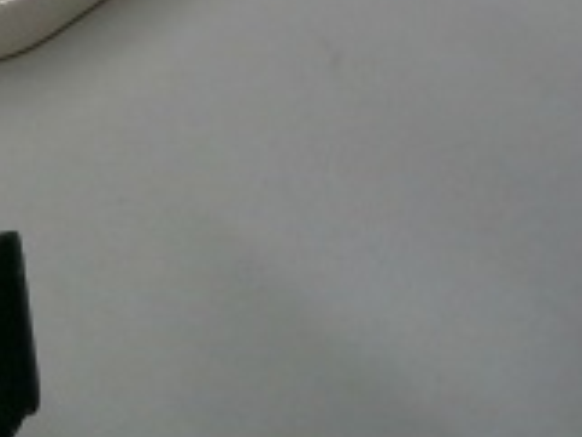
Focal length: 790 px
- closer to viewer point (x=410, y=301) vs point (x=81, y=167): Point (x=410, y=301)
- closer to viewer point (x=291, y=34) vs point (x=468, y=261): Point (x=468, y=261)
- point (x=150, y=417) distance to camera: 4.9 inches
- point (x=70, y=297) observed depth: 5.5 inches
